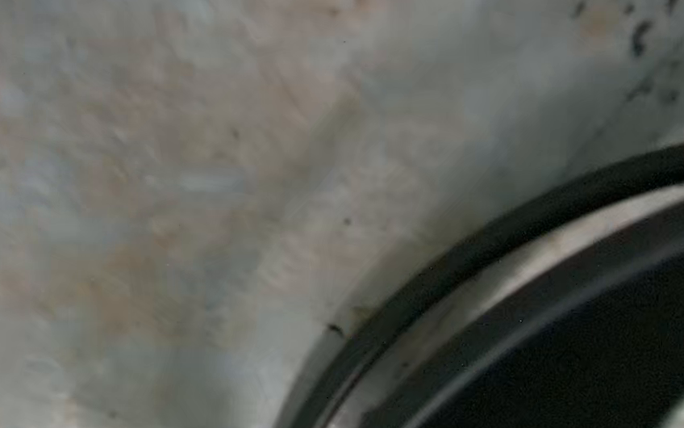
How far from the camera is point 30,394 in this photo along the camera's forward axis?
94mm

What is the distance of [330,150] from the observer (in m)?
0.104

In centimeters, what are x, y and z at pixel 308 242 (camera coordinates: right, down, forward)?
(-0.7, 0.5, 10.5)

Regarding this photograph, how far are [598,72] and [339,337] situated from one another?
0.201ft

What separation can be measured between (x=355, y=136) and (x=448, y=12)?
0.076 ft

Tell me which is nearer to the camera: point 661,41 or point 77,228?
point 77,228

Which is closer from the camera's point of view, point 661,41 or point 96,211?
point 96,211

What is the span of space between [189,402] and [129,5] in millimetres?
69

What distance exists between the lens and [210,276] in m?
0.101

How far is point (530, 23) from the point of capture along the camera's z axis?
0.361ft

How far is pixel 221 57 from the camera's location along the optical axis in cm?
9.7

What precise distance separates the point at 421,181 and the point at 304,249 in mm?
24

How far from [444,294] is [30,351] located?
81mm

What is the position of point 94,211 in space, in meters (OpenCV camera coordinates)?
(-0.045, -0.001, 0.094)

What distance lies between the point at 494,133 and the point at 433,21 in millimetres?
21

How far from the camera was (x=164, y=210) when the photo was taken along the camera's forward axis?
9.7 cm

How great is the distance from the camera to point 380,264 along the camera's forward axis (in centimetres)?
11.0

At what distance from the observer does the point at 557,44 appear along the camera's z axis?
4.41 inches

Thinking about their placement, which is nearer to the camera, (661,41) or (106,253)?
(106,253)

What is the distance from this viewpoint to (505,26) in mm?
109

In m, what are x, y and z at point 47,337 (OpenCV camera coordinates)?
(-0.057, 0.022, 0.094)
